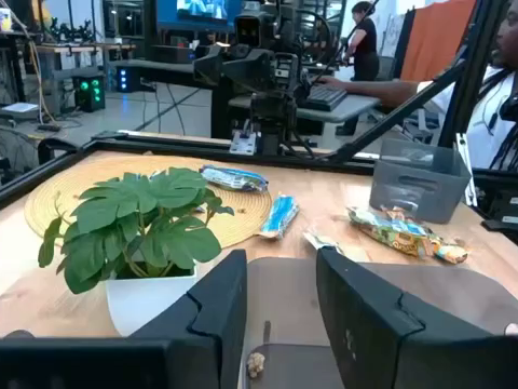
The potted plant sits 14cm from the gripper's fingertips.
